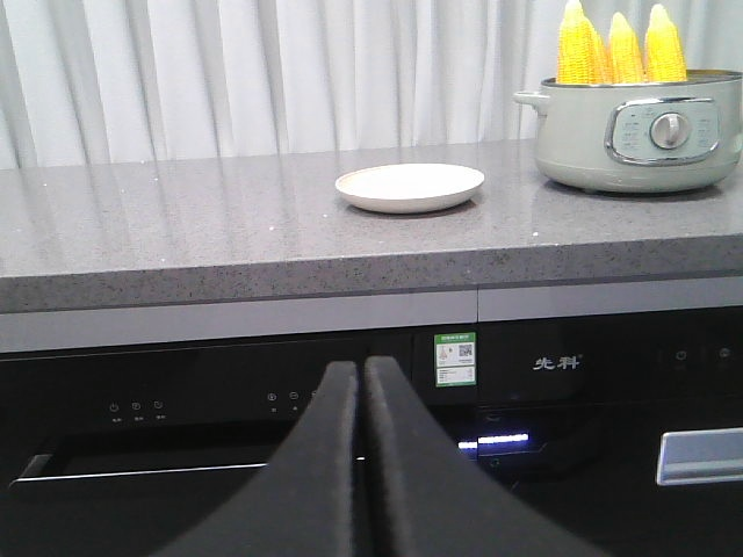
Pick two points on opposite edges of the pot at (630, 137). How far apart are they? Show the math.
True span ≈ 12.6 cm
Edge pixels: (627, 83), (634, 192)
Span in pixels = √((634 - 627)² + (192 - 83)²) = 109 px
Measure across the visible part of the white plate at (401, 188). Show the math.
True span ≈ 18.9 cm
Edge pixels: (337, 188), (477, 188)
Span in pixels = 477 - 337 = 140 px
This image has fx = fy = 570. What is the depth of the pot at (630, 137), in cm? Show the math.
Distance from the camera = focal length × true span / span in pixels = 570 × 12.6 / 109 = 65.9 cm
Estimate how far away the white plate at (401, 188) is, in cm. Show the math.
Distance from the camera = focal length × true span / span in pixels = 570 × 18.9 / 140 = 77.0 cm
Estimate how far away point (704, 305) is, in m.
0.615
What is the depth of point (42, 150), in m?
1.192
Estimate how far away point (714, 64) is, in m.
1.145
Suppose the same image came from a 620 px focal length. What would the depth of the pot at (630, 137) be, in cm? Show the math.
Distance from the camera = focal length × true span / span in pixels = 620 × 12.6 / 109 = 71.7 cm
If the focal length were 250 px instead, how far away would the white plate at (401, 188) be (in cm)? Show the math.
Distance from the camera = focal length × true span / span in pixels = 250 × 18.9 / 140 = 33.8 cm
